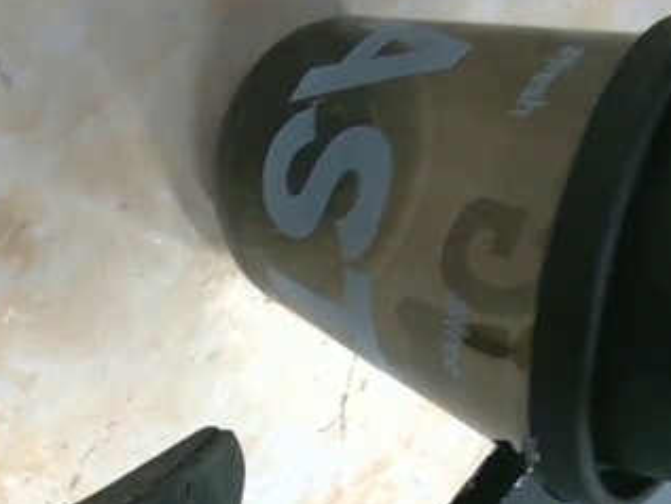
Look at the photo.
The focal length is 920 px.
pixel (75, 428) z-depth	20.8 cm.
pixel (399, 297) z-depth	16.1 cm.
pixel (506, 462) z-depth	37.1 cm.
pixel (445, 111) z-depth	15.5 cm.
